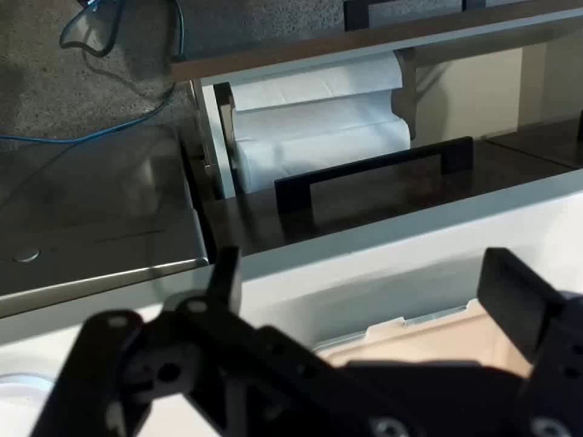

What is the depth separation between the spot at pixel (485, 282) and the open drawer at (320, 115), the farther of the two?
by 43.9 centimeters

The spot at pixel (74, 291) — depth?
It's 33.5 centimeters away.

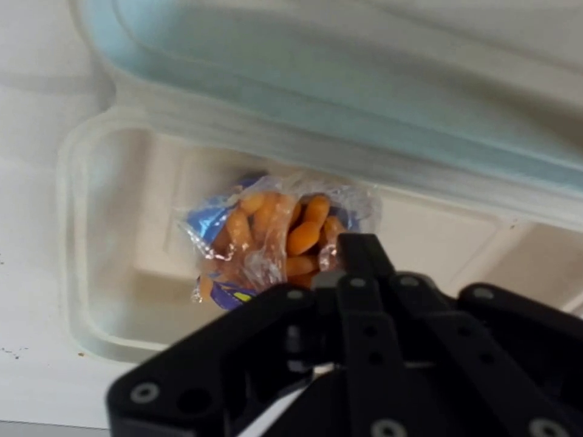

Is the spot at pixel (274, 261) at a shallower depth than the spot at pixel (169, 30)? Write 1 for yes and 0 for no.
0

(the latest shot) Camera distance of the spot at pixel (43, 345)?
31.2 centimeters.

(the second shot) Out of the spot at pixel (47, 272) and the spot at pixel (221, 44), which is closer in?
The nearer one is the spot at pixel (221, 44).

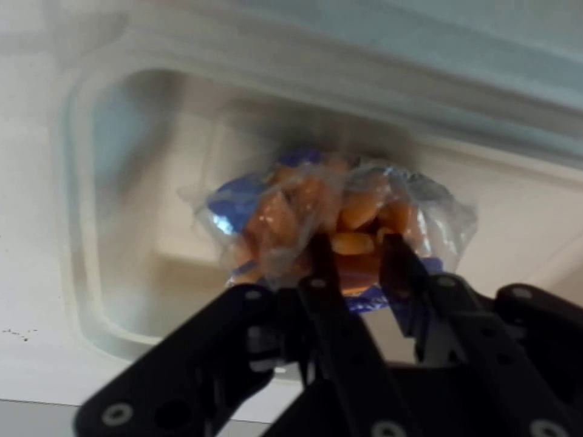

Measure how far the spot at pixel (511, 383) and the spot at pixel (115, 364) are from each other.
My estimate is 29.9 centimeters.

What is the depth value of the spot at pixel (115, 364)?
Around 31.7 centimeters.

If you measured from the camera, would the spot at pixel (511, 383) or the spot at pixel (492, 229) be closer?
Going with the spot at pixel (511, 383).

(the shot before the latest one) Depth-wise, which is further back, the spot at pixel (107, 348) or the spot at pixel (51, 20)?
Farther: the spot at pixel (107, 348)

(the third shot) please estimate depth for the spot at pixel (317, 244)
It's roughly 15.6 centimeters from the lens.

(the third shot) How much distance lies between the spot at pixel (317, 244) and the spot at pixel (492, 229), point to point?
About 8.8 centimeters apart.

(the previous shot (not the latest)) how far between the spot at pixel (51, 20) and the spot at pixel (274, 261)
They're about 12.2 centimeters apart.

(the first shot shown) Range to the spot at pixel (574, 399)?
Estimated at 7.7 centimeters.

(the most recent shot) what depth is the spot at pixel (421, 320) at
I'd say 13.4 centimeters.

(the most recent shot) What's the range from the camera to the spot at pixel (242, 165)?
About 17.0 centimeters from the camera.

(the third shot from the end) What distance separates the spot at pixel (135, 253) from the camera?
That's 36.7 centimeters.

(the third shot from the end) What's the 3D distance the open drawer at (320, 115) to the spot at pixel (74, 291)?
Straight line: 38.6 centimeters.

